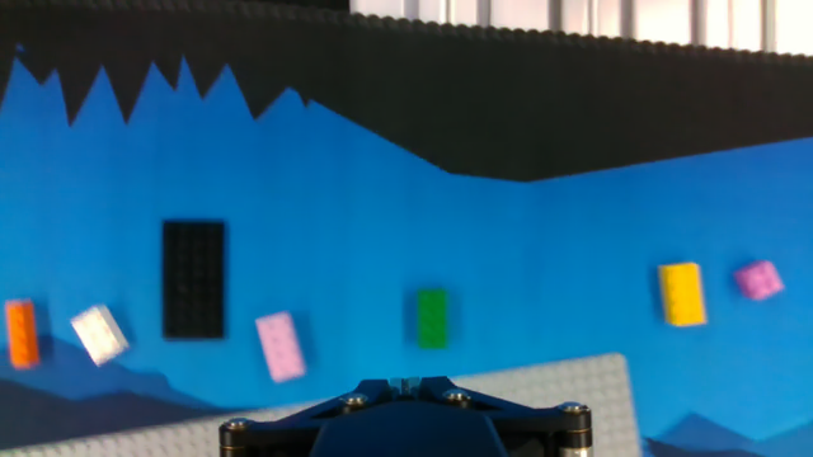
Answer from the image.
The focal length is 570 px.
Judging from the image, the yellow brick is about 3.3 centimetres long.
